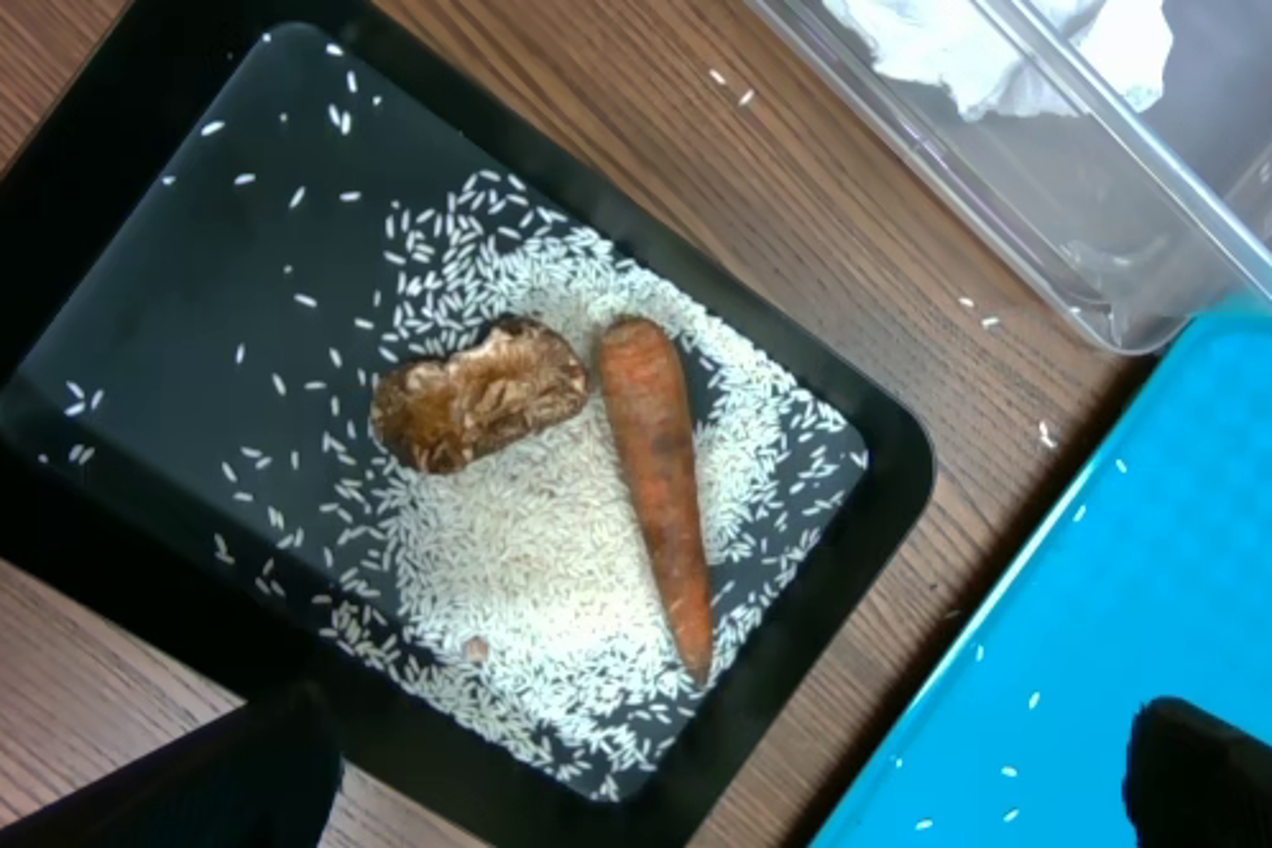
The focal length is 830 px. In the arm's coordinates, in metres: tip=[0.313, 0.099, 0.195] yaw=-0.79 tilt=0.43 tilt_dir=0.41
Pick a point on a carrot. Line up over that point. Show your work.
Carrot: pixel (639, 366)
Spot straight below the gripper: (643, 509)
Offset right in the image: about -0.002 m
Offset up in the image: about 0.046 m
Image right, in the arm's axes = (cos(yaw), sin(yaw)) = (cos(-0.79), sin(-0.79)) = (0.704, -0.710)
Image up, in the arm's axes = (-sin(yaw), cos(yaw)) = (0.710, 0.704)
Move = offset right * image right + offset up * image up = -0.002 * (0.704, -0.710) + 0.046 * (0.710, 0.704) = (0.031, 0.034) m
Target = tip + move = (0.313, 0.099) + (0.031, 0.034) = (0.344, 0.133) m
Length of the move = sqrt(0.031^2 + 0.034^2) = 0.046 m
Lined up to begin with (within 0.02 m)? 0.046 >= 0.02, so no
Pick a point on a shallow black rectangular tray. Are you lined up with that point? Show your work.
Shallow black rectangular tray: pixel (26, 246)
Spot straight below the gripper: (643, 509)
Offset right in the image: about -0.178 m
Offset up in the image: about 0.078 m
Image right, in the arm's axes = (cos(yaw), sin(yaw)) = (cos(-0.79), sin(-0.79)) = (0.704, -0.710)
Image up, in the arm's axes = (-sin(yaw), cos(yaw)) = (0.710, 0.704)
Move = offset right * image right + offset up * image up = -0.178 * (0.704, -0.710) + 0.078 * (0.710, 0.704) = (-0.070, 0.181) m
Target = tip + move = (0.313, 0.099) + (-0.070, 0.181) = (0.243, 0.280) m
Length of the move = sqrt((-0.070)^2 + 0.181^2) = 0.194 m
Lined up (within 0.02 m)? 0.194 >= 0.02, so no
